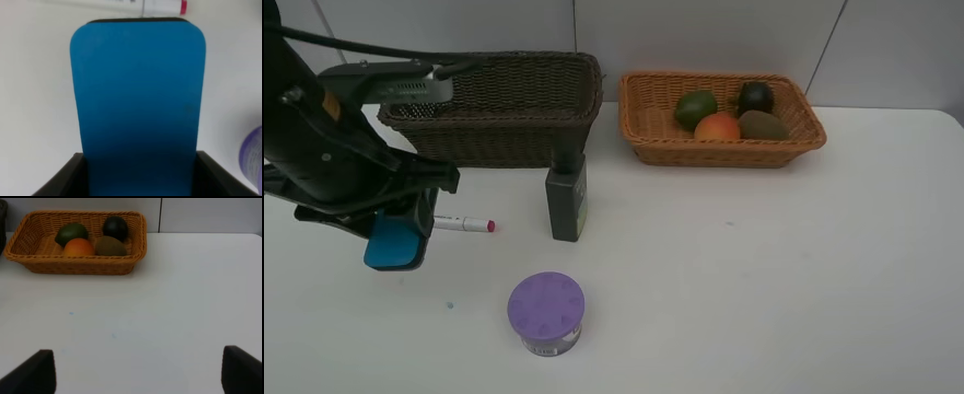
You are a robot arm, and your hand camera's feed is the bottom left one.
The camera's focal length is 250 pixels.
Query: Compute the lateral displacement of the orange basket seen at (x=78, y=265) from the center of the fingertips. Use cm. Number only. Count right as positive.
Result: -11
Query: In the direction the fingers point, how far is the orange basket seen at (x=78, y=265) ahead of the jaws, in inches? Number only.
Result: 16
